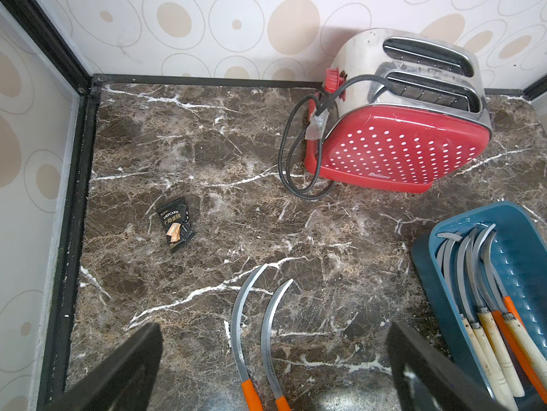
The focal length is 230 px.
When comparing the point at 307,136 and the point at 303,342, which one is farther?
the point at 303,342

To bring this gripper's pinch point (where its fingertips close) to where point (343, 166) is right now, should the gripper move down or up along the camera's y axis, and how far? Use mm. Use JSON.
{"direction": "up", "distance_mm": 119}

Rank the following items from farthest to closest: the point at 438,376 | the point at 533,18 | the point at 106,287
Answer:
the point at 533,18 > the point at 106,287 > the point at 438,376

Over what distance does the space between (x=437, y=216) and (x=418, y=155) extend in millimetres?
204

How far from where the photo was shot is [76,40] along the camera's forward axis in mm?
432

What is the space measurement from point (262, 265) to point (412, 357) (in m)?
0.34

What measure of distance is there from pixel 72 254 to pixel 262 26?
526mm

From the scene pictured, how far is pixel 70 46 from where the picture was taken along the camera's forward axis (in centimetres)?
43.9

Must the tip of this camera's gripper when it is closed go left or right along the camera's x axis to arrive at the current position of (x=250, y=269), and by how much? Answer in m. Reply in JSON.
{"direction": "left", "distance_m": 0.041}

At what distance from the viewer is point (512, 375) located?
15.68 inches

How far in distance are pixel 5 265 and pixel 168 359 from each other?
0.26 m

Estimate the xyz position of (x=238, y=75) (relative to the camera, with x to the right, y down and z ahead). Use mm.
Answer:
(-83, -286, 543)

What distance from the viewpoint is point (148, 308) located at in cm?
36.8

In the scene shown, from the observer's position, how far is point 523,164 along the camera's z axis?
582 mm

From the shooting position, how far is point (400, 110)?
0.31 metres

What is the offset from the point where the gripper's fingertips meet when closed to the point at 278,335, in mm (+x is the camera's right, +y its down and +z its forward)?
(7, 152, 289)

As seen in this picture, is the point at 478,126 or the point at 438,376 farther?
the point at 478,126

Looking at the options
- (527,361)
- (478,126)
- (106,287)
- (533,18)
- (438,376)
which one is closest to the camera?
(438,376)

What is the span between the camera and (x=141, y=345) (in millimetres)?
79

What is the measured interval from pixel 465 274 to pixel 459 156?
9.47 inches

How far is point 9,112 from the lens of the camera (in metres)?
0.35

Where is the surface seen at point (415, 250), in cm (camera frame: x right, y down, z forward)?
(27.3, 8.0, 43.9)

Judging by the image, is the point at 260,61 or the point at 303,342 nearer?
the point at 303,342

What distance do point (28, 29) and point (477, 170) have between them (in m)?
0.93

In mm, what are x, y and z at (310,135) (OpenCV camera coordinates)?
(57, -101, 351)

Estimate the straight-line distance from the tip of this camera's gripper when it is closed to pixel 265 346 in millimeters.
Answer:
327

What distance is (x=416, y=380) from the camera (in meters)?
0.08
